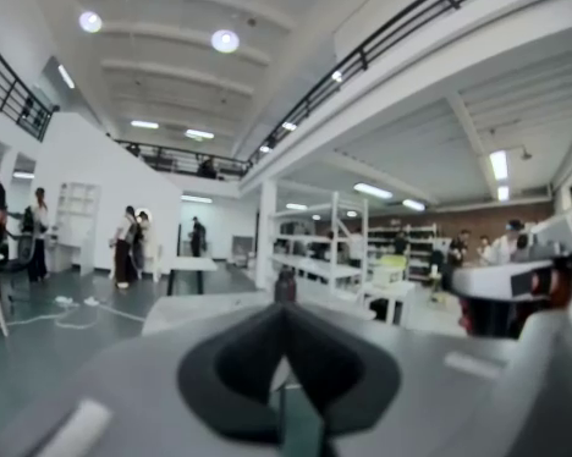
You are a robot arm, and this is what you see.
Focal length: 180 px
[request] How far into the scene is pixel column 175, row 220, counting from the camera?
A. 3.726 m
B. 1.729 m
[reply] A.
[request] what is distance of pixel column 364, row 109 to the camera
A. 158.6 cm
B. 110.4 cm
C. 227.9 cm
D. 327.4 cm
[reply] A.
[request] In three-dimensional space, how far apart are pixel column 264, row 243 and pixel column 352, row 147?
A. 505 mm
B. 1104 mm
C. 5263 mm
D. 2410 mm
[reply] D.
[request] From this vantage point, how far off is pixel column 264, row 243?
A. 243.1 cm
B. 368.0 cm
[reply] B.
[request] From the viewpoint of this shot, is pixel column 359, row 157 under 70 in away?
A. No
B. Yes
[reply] A.
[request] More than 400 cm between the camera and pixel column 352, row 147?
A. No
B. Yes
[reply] A.
